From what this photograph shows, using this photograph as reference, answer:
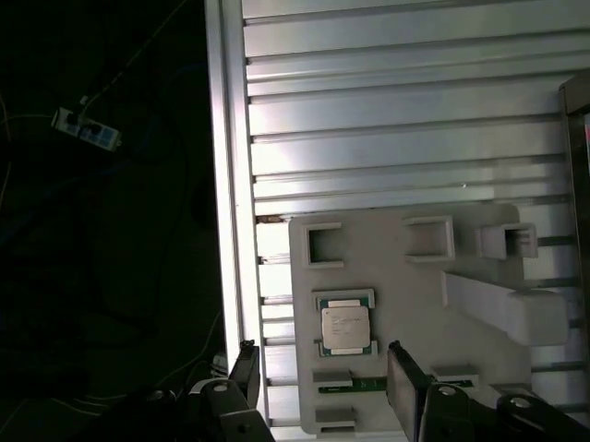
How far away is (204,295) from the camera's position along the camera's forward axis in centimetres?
118.1

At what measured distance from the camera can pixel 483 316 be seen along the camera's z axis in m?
0.264

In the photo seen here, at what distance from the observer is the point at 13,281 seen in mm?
1209

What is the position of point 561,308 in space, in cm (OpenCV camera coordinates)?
(15.0, 4.9, 20.4)

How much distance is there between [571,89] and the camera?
326 millimetres

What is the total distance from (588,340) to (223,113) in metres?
0.400

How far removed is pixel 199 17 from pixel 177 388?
4.022ft

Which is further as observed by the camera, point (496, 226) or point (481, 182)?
point (481, 182)

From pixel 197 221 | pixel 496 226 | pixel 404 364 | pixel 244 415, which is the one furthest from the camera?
pixel 197 221

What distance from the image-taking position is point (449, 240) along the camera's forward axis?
30.7 centimetres

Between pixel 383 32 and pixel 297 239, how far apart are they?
0.221 meters

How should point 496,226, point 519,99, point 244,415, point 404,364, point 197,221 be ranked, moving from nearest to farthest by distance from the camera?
point 244,415 < point 404,364 < point 496,226 < point 519,99 < point 197,221

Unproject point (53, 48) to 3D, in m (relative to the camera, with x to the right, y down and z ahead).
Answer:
(-0.821, -0.586, 1.233)

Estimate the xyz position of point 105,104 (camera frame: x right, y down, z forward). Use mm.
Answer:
(-633, -389, 1216)

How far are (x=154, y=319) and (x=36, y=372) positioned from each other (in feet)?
1.475

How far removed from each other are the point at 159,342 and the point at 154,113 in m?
0.758

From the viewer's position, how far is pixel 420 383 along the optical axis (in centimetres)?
11.0

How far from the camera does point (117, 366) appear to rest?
1187 millimetres

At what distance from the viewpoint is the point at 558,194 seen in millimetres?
347

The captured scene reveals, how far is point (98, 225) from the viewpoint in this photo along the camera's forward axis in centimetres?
120.2

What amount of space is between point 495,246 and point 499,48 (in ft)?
0.641

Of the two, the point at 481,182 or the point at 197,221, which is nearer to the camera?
the point at 481,182
